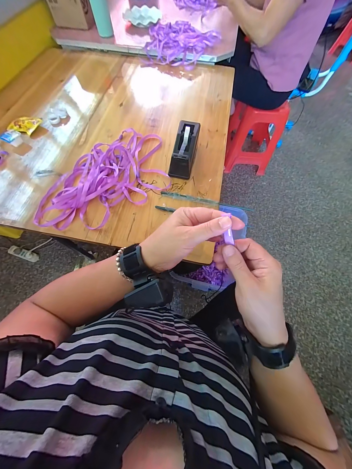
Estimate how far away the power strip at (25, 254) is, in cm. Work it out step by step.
Opposite edges: (8, 248), (39, 259)
Physical size ≈ 21.2 cm
Apparent size = √((39 - 8)² + (259 - 248)²) = 33 px
Focal length ≈ 170 px
Distance from the camera = focal length · physical size / apparent size = 170 · 21.2 / 33 = 109.2 cm
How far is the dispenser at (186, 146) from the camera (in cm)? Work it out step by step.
Opposite edges: (190, 121), (178, 178)
Physical size ≈ 15.8 cm
Apparent size = √((190 - 178)² + (178 - 121)²) = 58 px
Distance from the camera = focal length · physical size / apparent size = 170 · 15.8 / 58 = 46.3 cm
